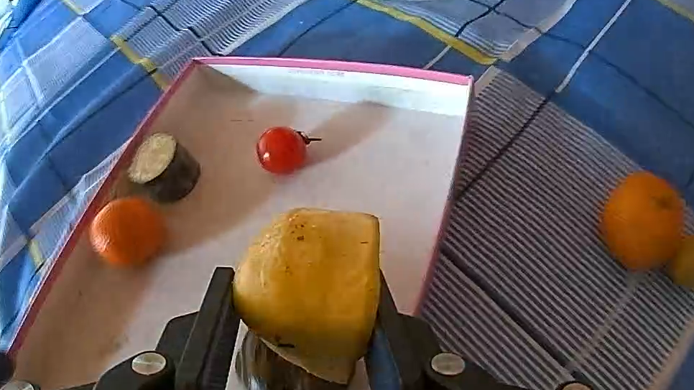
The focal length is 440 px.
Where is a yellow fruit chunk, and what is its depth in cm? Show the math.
Position in the image: (307, 284)
Edge pixels: (233, 285), (377, 301)
Size in the image = sqrt((377 - 233)^2 + (301 - 285)^2) = 145 px
Actual size: about 3.5 cm
Distance = focal length * actual size / size in the image = 440 * 3.5 / 145 = 10.6 cm
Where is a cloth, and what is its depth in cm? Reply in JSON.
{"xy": [606, 70], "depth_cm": 21.3}
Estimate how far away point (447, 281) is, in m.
0.183
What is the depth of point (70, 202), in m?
0.297
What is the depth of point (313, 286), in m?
0.101
